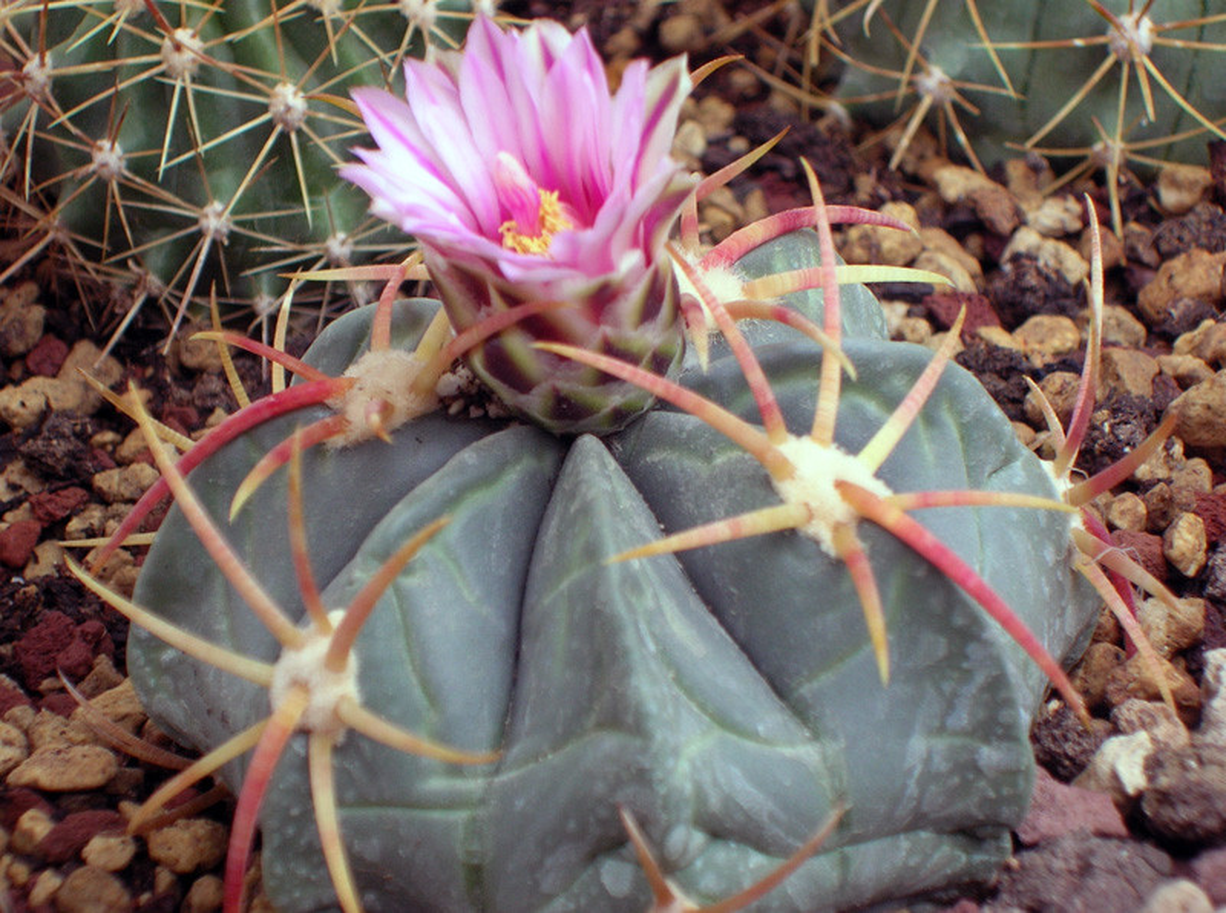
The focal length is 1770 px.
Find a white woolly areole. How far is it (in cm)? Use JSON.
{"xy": [823, 486], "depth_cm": 16.2}
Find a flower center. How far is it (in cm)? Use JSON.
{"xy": [526, 209], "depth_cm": 17.3}
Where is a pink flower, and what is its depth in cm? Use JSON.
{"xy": [538, 206], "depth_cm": 17.3}
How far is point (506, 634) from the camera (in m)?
0.173
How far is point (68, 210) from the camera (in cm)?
25.2
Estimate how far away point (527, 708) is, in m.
0.167
